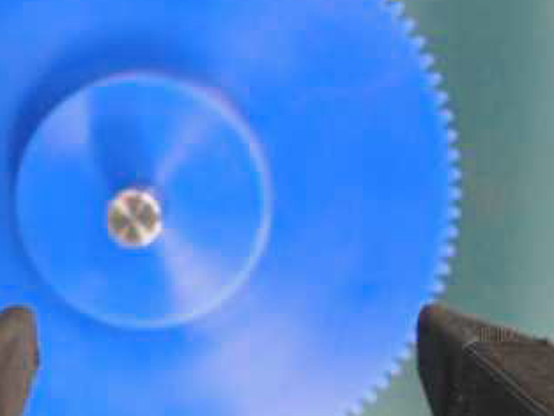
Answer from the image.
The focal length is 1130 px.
Q: What would you say the width of the shaft seen at <131, 216> is? [mm]
A: 12 mm
Q: Say the depth of the large gear seen at <146, 179>. [mm]
A: 270 mm
Q: Compute the depth of the shaft seen at <131, 216> in camera coordinates. [mm]
A: 256 mm
